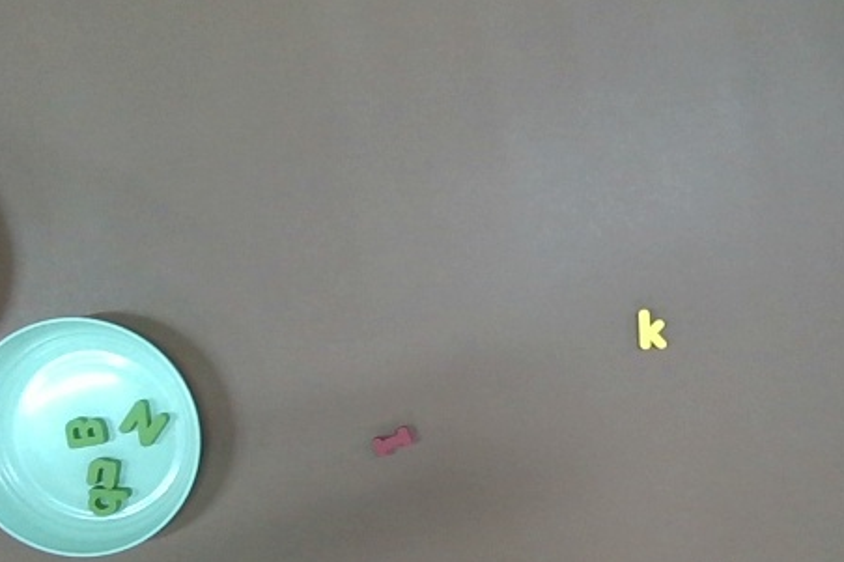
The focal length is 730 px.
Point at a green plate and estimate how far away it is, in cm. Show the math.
Location: (75, 428)
Edges: (78, 318), (78, 555)
Size in the image = 555 − 318 = 237 px
Real size ≈ 19.7 cm
Distance from the camera = focal length × real size / size in the image = 730 × 19.7 / 237 = 60.7 cm
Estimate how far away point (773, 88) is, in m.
0.59
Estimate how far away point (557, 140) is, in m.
0.59
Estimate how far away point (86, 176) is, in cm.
59.3
